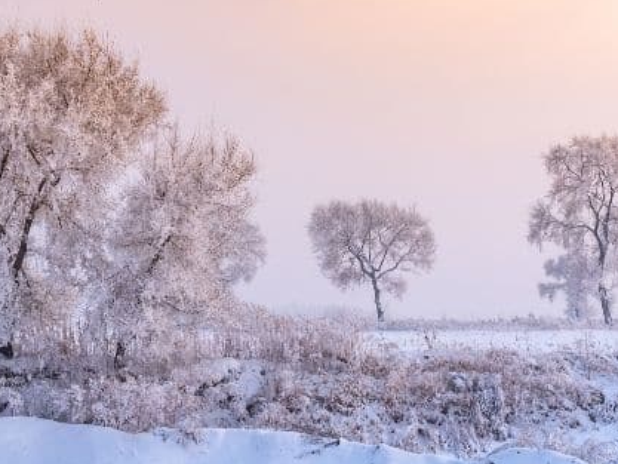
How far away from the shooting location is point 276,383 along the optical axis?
22959mm

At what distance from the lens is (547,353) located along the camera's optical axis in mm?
26560

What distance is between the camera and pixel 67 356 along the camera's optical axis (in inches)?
905

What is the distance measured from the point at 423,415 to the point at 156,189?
25.9 ft

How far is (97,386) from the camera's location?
67.9 feet

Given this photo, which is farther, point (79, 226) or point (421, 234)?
point (421, 234)

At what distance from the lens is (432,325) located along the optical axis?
38642mm

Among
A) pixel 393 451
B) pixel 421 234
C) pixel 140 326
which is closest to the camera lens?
pixel 393 451

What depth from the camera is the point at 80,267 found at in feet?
76.3

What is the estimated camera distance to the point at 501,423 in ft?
72.6

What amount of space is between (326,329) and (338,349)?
1.12 metres

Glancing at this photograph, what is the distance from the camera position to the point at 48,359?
22.8 m

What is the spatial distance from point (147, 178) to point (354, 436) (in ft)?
24.4

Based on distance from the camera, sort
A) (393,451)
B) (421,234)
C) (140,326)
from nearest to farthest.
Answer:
1. (393,451)
2. (140,326)
3. (421,234)

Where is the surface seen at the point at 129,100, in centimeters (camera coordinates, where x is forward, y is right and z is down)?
(2485, -475, -348)

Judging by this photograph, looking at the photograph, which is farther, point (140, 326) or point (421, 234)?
point (421, 234)

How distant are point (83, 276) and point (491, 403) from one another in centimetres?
1002

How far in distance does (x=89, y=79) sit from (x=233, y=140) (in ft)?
14.1

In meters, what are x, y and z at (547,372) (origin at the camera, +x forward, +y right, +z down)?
(24.97, 5.75, 3.43)

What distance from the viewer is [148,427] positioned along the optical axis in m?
19.7

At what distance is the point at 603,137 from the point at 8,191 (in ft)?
122

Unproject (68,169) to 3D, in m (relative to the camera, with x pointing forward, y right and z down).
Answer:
(22.68, -5.83, -1.50)

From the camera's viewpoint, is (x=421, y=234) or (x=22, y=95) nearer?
(x=22, y=95)
